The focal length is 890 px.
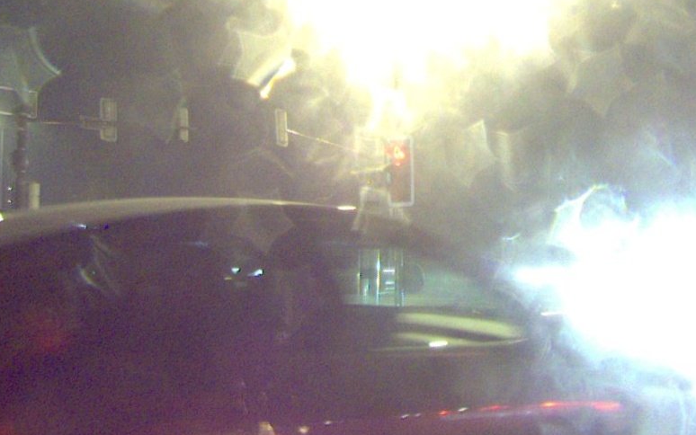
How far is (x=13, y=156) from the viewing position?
25.9 metres

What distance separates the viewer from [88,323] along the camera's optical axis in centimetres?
373

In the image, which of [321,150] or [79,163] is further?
[79,163]

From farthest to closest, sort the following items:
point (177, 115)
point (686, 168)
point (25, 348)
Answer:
point (686, 168)
point (177, 115)
point (25, 348)

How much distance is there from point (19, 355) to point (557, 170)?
4704cm

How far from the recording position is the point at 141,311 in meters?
3.60

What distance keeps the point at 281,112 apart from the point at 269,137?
1026 mm

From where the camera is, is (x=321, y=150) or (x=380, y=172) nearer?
(x=380, y=172)

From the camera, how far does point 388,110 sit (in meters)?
17.5

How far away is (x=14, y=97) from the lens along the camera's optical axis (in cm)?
2612

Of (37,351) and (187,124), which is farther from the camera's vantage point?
(187,124)

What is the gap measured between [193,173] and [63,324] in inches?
1972

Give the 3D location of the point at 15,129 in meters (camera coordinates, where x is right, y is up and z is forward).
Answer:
(-9.82, 2.47, 25.86)

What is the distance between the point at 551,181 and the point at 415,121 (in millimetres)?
32997

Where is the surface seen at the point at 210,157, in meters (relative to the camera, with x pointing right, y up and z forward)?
(-8.68, 3.61, 55.43)

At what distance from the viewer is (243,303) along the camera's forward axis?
7.58 feet

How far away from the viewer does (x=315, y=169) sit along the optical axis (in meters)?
50.4

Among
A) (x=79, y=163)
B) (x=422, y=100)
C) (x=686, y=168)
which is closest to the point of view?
(x=422, y=100)

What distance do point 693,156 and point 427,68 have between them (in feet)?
103

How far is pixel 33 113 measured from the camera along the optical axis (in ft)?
86.8

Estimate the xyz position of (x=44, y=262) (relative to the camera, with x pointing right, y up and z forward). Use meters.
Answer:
(-0.82, -0.12, 2.36)

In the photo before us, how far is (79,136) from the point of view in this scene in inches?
2377

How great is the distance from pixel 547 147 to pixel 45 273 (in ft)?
160
